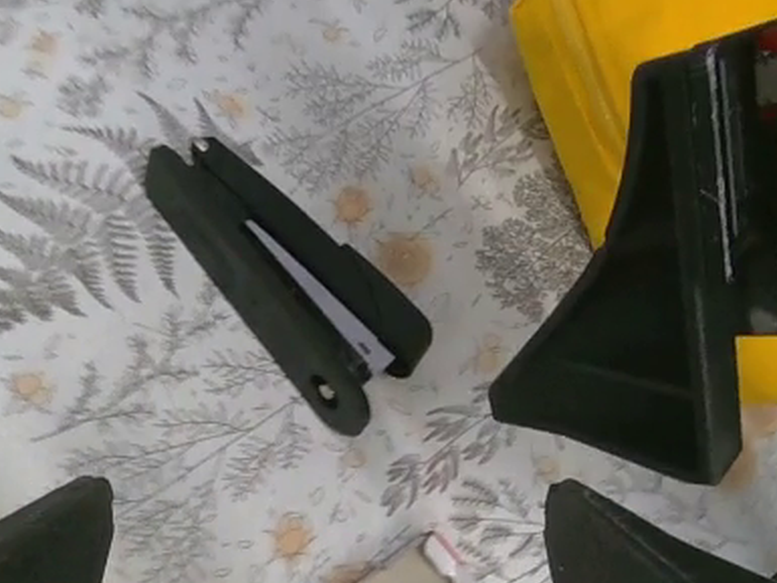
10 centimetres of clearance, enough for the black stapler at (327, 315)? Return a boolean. True
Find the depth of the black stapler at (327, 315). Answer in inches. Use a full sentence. Looking through the camera, the black stapler at (327, 315) is about 14.0 inches away.
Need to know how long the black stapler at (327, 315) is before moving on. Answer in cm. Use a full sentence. The longest measurement of the black stapler at (327, 315) is around 14.2 centimetres.
